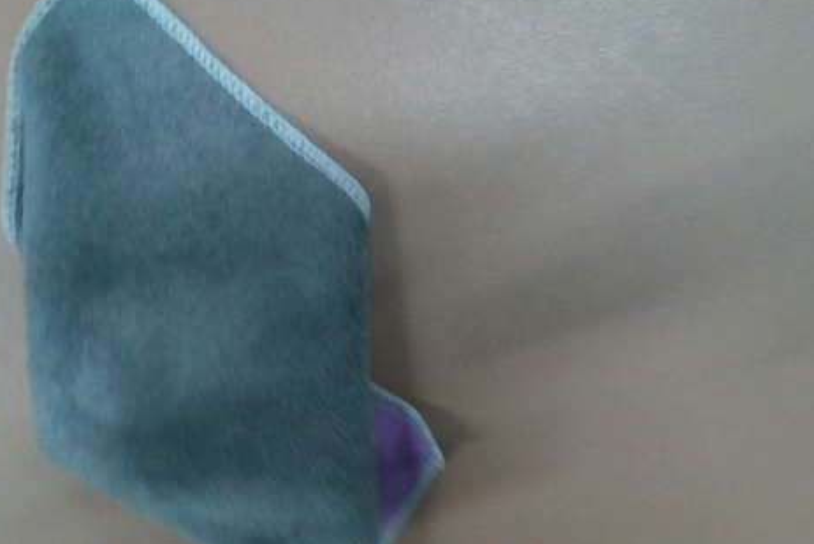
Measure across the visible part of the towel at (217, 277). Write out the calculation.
Physical span ≈ 14.9 cm
Opposite edges: (51, 459), (328, 157)
Apparent span = √((328 - 51)² + (459 - 157)²) = 410 px
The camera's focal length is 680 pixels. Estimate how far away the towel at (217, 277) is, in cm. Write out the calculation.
Depth = focal length · physical span / apparent span = 680 · 14.9 / 410 = 24.7 cm
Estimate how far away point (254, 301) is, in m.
0.242
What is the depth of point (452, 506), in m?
0.259
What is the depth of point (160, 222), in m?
0.242
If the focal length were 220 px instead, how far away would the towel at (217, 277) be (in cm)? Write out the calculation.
Depth = focal length · physical span / apparent span = 220 · 14.9 / 410 = 8.0 cm
